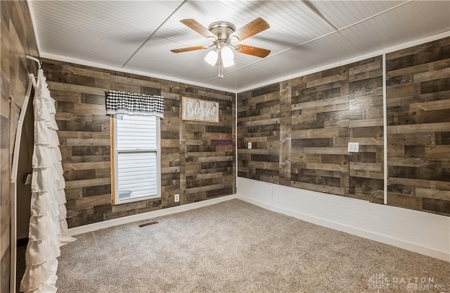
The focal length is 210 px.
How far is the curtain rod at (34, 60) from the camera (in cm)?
189.2
